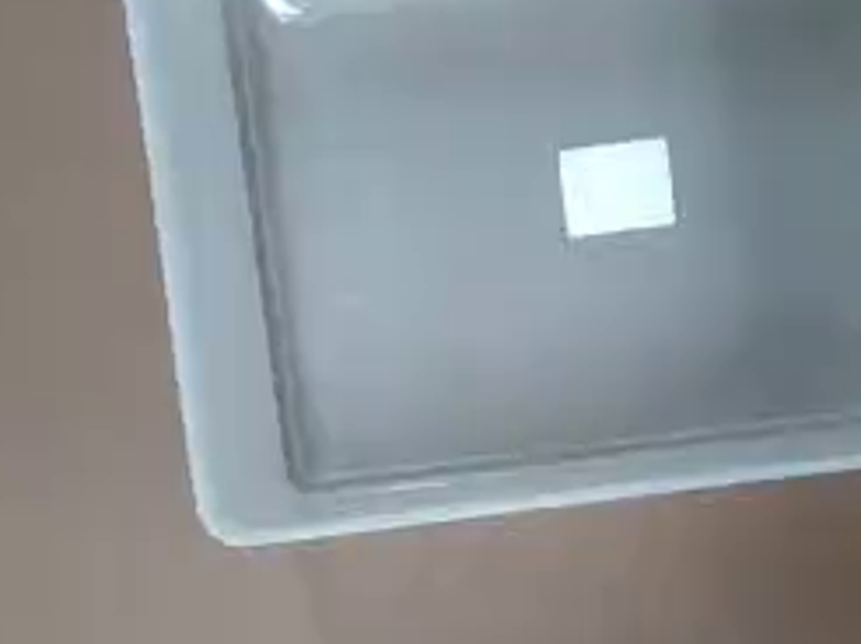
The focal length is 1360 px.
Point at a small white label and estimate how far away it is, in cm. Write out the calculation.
Pixel: (617, 190)
Endpoints: (565, 194), (669, 181)
Apparent size = √((669 − 565)² + (194 − 181)²) = 105 px
Real size ≈ 4.4 cm
Distance = focal length × real size / apparent size = 1360 × 4.4 / 105 = 57.0 cm
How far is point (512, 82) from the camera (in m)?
0.567
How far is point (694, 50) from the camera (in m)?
0.566
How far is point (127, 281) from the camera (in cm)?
57.4
